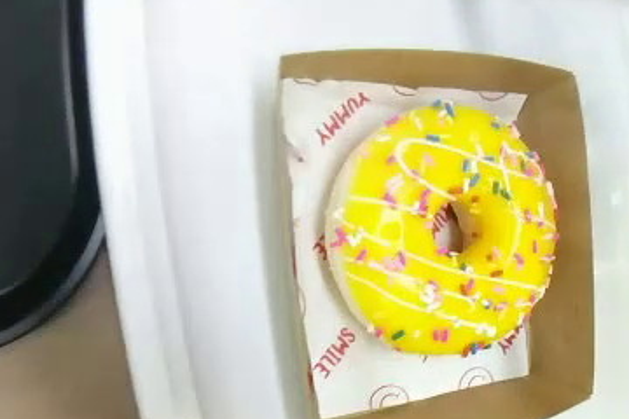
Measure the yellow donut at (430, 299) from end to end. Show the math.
True size ≈ 8.9 cm
Edge pixels: (388, 123), (496, 338)
Size in pixels = √((496 - 388)² + (338 - 123)²) = 241 px
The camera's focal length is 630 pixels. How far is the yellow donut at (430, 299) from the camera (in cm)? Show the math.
Distance = focal length · true size / size in pixels = 630 · 8.9 / 241 = 23.3 cm
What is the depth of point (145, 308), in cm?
18.4
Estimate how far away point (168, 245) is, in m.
0.202
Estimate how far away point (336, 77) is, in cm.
21.6
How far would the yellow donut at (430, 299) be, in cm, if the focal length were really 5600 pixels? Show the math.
Distance = focal length · true size / size in pixels = 5600 · 8.9 / 241 = 206.8 cm
